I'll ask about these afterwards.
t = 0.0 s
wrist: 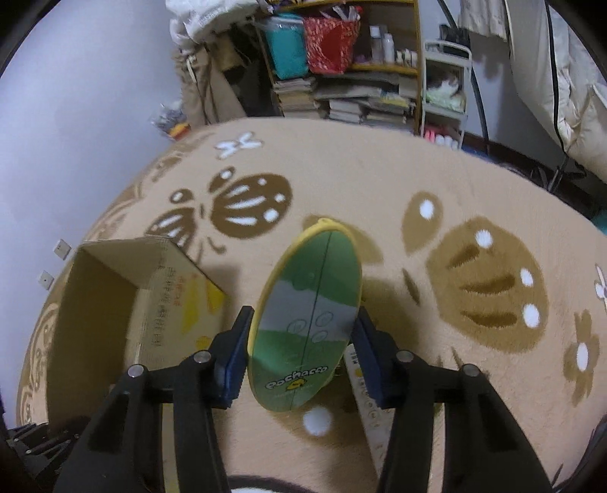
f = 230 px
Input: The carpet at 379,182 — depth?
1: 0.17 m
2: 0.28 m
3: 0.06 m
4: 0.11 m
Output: 2
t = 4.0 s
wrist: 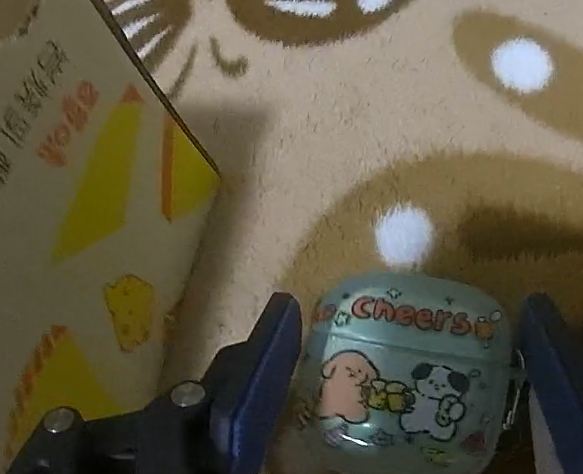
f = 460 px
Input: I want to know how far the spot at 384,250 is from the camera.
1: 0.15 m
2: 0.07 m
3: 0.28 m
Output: 1
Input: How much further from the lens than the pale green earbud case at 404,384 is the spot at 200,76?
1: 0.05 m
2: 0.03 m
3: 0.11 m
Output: 3
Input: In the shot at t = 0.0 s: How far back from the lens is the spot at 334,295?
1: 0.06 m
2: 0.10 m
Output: 2
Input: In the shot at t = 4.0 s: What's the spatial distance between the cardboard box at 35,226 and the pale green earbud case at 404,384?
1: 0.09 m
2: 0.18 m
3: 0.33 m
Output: 1
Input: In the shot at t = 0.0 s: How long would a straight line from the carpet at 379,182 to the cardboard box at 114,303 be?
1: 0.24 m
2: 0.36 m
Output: 2
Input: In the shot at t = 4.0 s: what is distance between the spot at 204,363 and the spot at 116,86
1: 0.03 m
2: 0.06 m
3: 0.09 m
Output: 3
